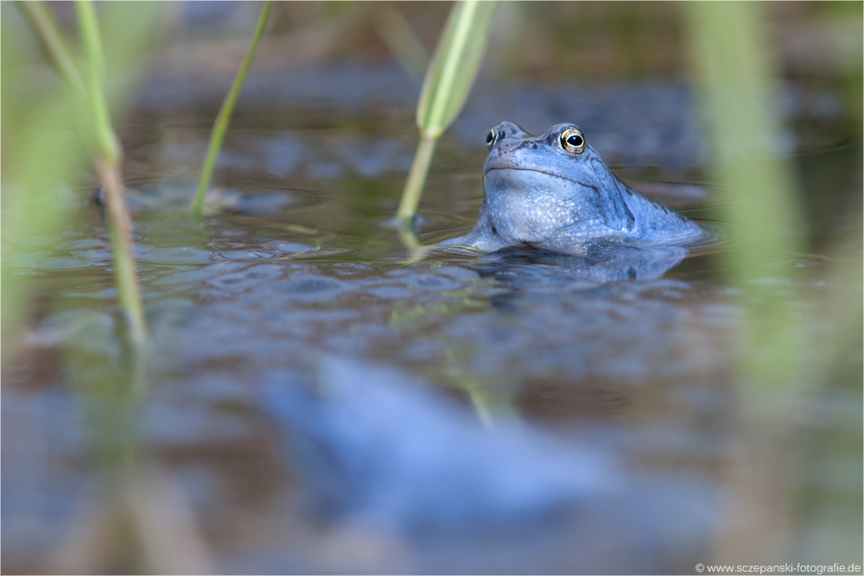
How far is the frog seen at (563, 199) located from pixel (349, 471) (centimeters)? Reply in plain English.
The segment joining the frog seen at (563, 199) and pixel (349, 471) has a length of 10.8 centimetres.
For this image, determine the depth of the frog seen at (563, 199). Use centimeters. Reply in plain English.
From where the picture was taken, the frog seen at (563, 199) is about 23.9 centimetres away.
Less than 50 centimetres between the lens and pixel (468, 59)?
yes
